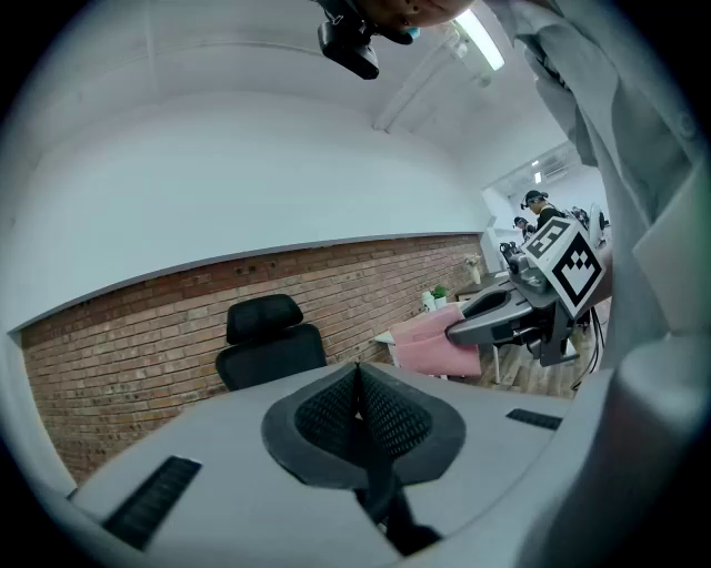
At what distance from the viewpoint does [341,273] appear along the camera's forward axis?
4.322 feet

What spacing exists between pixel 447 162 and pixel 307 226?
342.4 cm

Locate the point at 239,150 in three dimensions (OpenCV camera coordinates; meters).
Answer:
(-0.903, -1.019, 0.952)

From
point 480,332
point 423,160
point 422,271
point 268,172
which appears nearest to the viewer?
point 480,332

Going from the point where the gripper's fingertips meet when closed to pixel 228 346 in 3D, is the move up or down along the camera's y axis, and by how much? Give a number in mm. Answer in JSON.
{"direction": "down", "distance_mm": 350}

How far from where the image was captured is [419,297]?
169.6cm

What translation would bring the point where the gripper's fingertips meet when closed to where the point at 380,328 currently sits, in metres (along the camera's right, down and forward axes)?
(0.207, 0.361, 1.268)

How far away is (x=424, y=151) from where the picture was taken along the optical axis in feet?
7.774

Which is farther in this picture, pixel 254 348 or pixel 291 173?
pixel 291 173

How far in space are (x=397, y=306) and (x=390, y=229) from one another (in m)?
0.724

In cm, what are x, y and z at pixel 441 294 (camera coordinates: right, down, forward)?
(83.6, 13.9, 151.1)

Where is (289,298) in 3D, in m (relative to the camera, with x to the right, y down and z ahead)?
(-0.371, 0.106, 0.905)

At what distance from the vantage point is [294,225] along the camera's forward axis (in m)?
1.057

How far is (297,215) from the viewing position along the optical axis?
3.541ft

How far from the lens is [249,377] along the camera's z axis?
2.347 feet

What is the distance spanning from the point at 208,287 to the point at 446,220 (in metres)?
2.654

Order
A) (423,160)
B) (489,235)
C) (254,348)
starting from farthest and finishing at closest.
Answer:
(489,235)
(423,160)
(254,348)

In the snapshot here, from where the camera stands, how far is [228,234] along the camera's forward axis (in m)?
0.843

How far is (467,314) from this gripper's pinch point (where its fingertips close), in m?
0.176

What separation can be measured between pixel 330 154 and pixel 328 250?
0.944 meters

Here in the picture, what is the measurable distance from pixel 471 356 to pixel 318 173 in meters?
1.515

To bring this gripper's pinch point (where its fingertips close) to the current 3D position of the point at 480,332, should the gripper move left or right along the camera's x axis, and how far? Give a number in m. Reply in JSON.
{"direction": "right", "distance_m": 0.130}

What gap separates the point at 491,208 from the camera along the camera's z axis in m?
2.871

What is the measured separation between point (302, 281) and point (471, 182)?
401.3cm

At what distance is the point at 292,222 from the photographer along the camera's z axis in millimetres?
1054

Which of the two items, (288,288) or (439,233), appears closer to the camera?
(288,288)

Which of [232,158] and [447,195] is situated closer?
[232,158]
